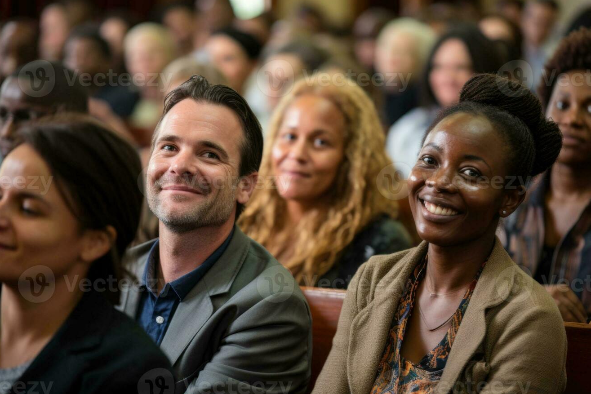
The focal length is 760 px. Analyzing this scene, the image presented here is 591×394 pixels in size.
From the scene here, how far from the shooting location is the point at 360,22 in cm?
825

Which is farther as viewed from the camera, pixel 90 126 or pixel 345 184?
pixel 345 184

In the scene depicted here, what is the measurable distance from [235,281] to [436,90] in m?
2.65

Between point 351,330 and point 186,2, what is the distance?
6.84 metres

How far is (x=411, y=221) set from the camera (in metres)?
3.25

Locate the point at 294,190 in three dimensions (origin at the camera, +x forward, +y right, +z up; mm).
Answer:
(2774, -5, 24)

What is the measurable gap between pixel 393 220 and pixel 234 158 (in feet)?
3.31

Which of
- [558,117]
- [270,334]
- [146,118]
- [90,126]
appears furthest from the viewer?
[146,118]

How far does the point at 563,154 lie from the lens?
245cm

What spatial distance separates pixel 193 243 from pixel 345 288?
2.88 feet

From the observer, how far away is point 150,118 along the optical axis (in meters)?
5.46

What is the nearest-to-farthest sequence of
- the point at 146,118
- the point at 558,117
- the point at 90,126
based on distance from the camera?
the point at 90,126 < the point at 558,117 < the point at 146,118

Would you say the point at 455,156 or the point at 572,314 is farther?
the point at 572,314

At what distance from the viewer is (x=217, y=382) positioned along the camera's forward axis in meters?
1.70

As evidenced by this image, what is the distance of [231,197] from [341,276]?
85cm

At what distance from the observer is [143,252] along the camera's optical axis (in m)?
2.11

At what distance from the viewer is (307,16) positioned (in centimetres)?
814

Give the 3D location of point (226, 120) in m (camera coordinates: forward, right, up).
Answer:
(1.96, -0.18, 0.20)

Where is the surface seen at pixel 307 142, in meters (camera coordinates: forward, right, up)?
(2.80, 0.04, 0.20)

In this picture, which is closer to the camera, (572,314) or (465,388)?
(465,388)

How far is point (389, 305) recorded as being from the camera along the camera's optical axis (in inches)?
68.5

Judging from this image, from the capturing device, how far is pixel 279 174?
9.30 ft

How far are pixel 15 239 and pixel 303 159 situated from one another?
1.45 m
